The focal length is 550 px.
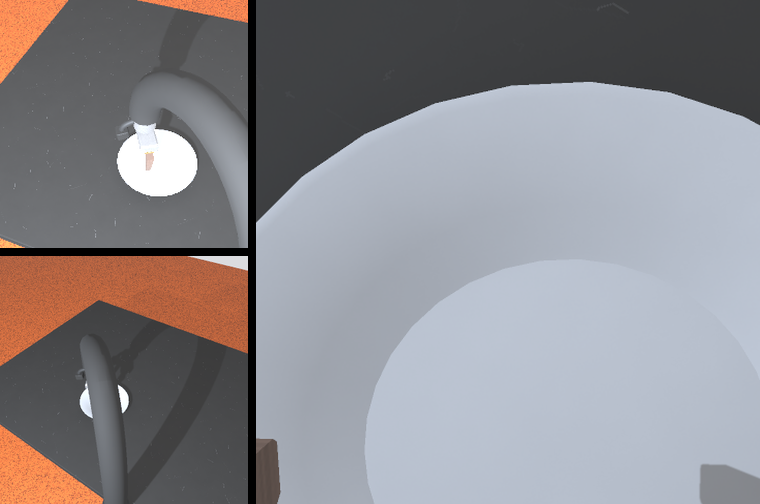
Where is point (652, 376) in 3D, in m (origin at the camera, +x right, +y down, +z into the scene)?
(0.043, 0.037, 0.162)

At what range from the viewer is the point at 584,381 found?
165mm

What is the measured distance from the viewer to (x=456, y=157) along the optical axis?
0.470 feet

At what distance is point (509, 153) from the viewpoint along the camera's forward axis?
143mm

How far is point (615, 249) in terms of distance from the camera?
15.5 centimetres

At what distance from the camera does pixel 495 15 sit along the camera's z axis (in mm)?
153

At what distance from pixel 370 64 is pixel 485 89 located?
33mm

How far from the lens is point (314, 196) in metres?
0.145

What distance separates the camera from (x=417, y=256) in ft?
0.516

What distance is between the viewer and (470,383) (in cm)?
16.8

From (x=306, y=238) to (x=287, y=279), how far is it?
0.013 m

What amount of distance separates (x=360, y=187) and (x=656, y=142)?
7.6 cm

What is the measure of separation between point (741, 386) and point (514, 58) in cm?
11.7

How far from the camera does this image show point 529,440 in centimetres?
16.9

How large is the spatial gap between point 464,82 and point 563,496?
0.128 m

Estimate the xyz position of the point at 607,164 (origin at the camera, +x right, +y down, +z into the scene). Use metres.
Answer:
(0.026, -0.023, 0.142)

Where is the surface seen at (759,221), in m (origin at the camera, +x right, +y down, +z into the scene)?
(0.066, -0.008, 0.141)
